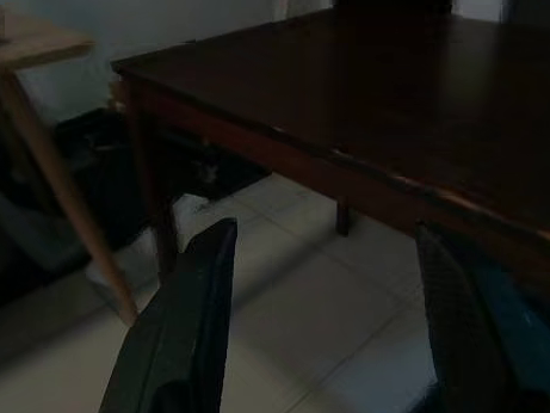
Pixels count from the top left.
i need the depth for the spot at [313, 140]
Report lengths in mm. 460
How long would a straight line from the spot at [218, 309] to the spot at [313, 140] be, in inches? 15.3
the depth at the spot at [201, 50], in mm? 781
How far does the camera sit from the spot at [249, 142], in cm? 54.2
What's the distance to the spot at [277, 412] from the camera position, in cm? 91.4
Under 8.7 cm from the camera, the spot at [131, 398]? yes
